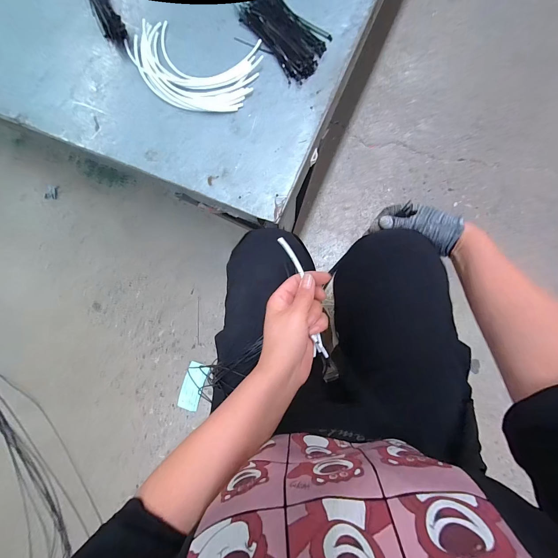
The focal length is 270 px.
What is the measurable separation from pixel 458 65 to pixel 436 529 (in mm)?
1098

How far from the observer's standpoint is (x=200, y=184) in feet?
1.37

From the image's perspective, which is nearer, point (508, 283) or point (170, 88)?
point (508, 283)

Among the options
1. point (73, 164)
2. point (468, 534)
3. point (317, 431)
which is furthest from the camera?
point (73, 164)

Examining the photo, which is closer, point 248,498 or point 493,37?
point 248,498

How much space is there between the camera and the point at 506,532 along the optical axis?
6.14 inches

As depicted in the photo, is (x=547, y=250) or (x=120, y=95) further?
(x=547, y=250)

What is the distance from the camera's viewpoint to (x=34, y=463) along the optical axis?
818 mm

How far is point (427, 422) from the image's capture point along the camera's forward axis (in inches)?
13.43

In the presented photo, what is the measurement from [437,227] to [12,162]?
4.464 ft

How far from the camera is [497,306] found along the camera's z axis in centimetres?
31.6

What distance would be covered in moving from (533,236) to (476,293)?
26.87 inches

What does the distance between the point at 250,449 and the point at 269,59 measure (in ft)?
1.75

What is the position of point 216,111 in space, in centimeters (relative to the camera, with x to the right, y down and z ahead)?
(-10.0, -26.6, 42.8)

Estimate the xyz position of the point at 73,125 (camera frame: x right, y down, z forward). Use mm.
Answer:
(-338, -252, 442)

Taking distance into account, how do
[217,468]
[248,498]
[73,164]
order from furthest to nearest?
[73,164] → [217,468] → [248,498]

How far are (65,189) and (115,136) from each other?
650 mm

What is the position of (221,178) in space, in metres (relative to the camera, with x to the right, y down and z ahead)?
(-0.090, -0.156, 0.418)

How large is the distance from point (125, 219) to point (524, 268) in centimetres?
120.6

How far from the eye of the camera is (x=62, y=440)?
815mm

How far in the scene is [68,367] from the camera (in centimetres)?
84.2

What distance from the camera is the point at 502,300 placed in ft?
1.03

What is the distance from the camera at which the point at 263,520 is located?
6.94 inches
